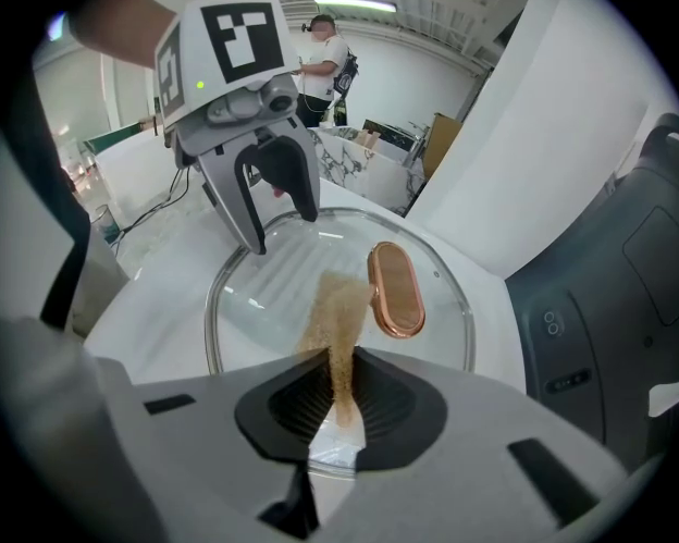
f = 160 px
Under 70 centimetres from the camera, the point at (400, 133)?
No.
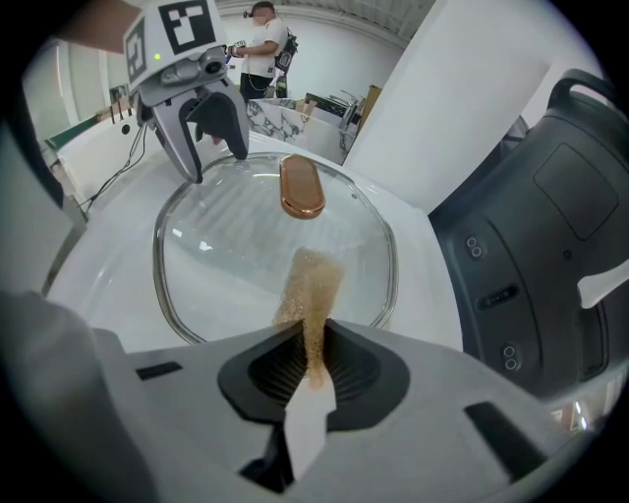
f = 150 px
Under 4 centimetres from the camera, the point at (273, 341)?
No.
